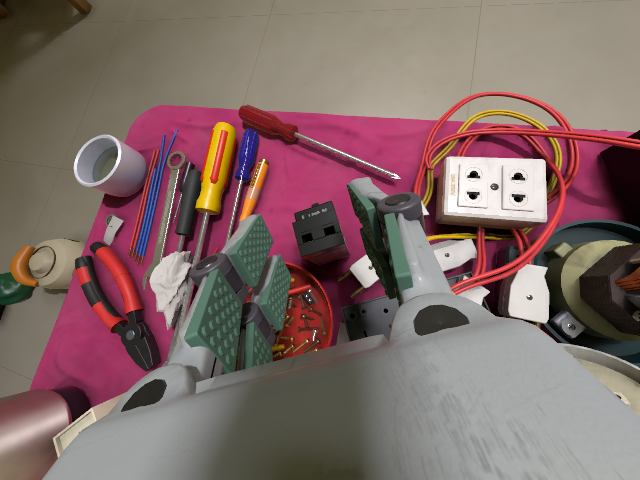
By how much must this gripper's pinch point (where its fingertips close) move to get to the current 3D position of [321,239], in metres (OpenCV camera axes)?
(0.003, -0.005, 0.032)

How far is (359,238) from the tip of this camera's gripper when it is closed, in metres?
0.107

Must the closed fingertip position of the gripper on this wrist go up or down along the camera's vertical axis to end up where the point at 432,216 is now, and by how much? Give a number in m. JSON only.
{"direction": "up", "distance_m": 0.027}

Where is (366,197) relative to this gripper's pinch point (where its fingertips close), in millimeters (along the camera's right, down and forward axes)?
(22, -23, -30)

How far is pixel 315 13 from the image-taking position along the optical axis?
685 mm

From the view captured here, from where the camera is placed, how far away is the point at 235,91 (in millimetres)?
682

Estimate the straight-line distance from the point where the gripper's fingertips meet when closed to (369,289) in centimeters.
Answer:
10.9

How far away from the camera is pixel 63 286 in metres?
0.606

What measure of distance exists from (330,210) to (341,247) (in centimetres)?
2.9

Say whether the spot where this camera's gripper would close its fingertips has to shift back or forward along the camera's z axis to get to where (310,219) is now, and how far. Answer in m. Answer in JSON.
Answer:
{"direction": "forward", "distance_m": 0.037}

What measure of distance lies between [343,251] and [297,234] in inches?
1.77

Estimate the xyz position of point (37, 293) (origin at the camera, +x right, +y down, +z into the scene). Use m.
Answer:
(-0.833, 0.158, 0.668)

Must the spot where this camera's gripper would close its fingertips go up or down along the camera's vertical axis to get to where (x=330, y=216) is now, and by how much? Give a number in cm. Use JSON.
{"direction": "up", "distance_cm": 2.1}

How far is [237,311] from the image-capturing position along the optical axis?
0.088 m

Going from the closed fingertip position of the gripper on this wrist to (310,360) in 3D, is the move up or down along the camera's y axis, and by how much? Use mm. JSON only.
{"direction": "down", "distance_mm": 19}

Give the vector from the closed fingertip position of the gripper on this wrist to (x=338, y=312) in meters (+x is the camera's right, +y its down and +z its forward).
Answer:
(0.019, 0.065, 0.088)

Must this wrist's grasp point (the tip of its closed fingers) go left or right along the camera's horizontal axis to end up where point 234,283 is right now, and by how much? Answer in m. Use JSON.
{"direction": "left", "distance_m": 0.034}

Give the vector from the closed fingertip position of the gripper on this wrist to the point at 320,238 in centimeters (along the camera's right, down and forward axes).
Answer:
(0.2, -0.5, 3.3)

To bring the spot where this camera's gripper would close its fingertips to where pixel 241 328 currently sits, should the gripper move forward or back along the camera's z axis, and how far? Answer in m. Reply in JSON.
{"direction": "back", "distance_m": 0.029}

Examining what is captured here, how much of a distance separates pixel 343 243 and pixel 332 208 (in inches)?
1.41
